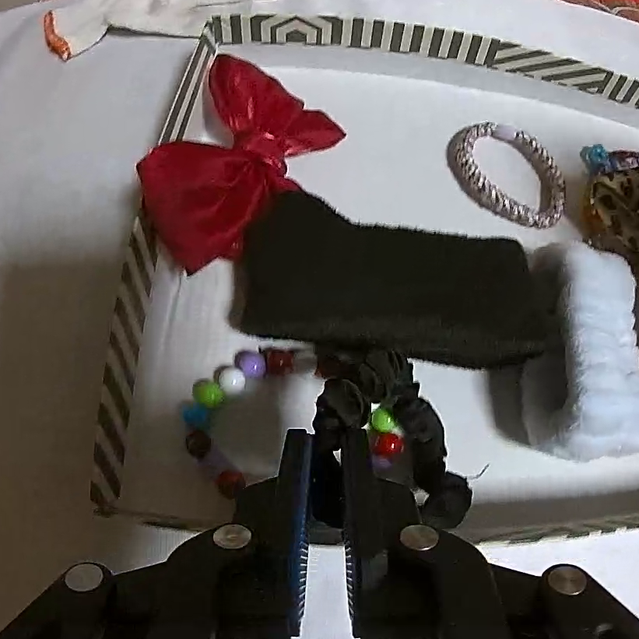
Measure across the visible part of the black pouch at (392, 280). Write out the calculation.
True span ≈ 10.6 cm
Edges: (242, 258), (537, 303)
Span in pixels = sqrt((537 - 242)^2 + (303 - 258)^2) = 298 px
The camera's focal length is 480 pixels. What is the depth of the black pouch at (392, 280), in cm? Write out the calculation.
Depth = focal length * true span / span in pixels = 480 * 10.6 / 298 = 17.1 cm
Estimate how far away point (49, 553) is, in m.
0.145
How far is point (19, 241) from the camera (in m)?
0.191
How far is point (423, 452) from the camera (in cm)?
14.5
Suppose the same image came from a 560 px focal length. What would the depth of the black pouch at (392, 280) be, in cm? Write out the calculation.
Depth = focal length * true span / span in pixels = 560 * 10.6 / 298 = 19.9 cm
